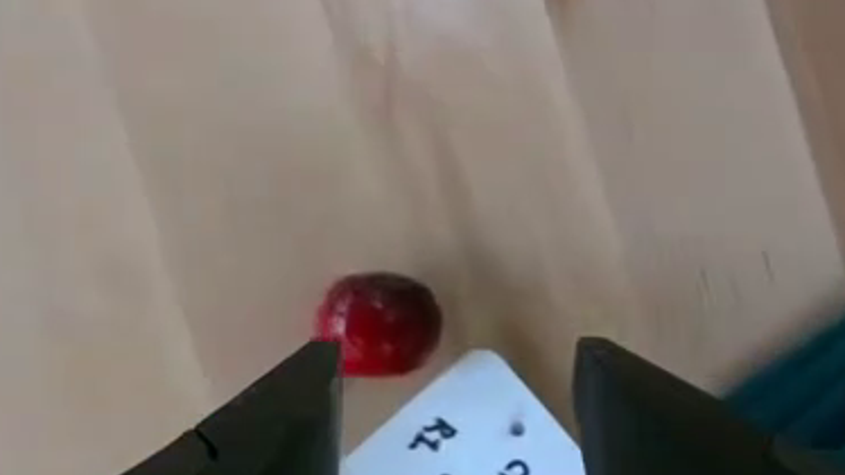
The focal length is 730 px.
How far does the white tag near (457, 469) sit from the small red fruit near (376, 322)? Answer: Somewhere around 1.6 inches.
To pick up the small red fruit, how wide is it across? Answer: I'd put it at 0.9 inches.
